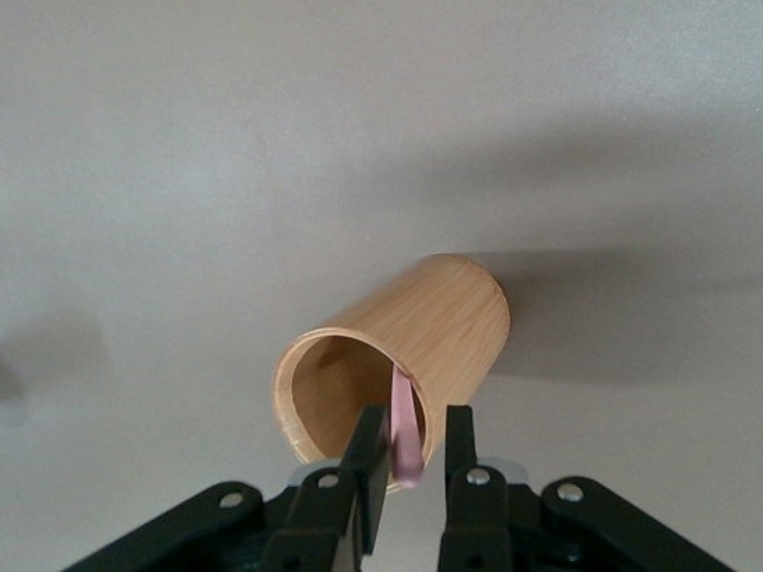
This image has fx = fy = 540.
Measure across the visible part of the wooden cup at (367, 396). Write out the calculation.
Actual span ≈ 14.1 cm
Edge pixels: (291, 444), (507, 309)
Span in pixels = √((507 - 291)² + (444 - 309)²) = 255 px
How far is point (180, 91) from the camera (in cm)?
39.1
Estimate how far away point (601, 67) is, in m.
0.288
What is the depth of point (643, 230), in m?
0.300
